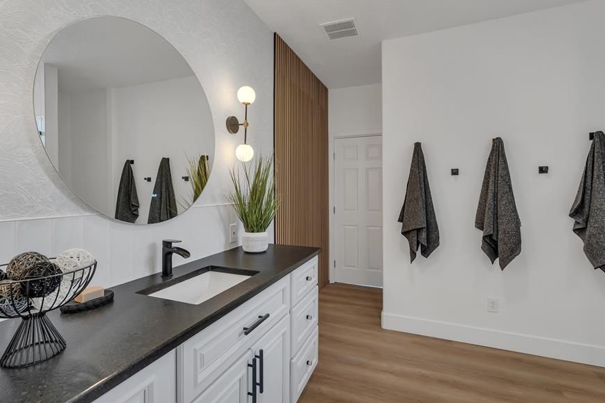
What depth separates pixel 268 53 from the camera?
2.67 m

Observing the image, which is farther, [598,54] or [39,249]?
[598,54]

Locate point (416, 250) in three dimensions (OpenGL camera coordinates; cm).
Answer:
(98, -42, -276)

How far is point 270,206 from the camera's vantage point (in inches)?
86.4

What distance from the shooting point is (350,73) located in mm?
3729

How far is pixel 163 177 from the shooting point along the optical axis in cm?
157

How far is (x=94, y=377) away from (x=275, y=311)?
0.94 m

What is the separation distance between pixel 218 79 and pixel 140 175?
0.87 metres

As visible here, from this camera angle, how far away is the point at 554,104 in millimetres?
2435

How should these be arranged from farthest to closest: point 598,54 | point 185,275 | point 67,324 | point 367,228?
1. point 367,228
2. point 598,54
3. point 185,275
4. point 67,324

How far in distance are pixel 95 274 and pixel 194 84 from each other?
43.1 inches

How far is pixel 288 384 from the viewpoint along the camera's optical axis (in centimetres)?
173

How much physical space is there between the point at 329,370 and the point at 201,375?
1504 millimetres

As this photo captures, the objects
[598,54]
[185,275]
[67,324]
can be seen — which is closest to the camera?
[67,324]

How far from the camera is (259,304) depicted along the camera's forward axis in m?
1.39

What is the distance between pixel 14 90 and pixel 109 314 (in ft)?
2.55

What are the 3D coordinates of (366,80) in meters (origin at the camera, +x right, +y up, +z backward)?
(0.80, 1.53, -3.95)

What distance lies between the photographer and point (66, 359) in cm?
76

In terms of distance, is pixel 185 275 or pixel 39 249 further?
pixel 185 275

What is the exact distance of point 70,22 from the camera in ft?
3.73

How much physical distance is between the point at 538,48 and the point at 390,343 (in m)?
2.64

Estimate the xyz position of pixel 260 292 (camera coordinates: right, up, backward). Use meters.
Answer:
(-0.18, -0.39, -1.39)

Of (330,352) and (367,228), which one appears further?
(367,228)
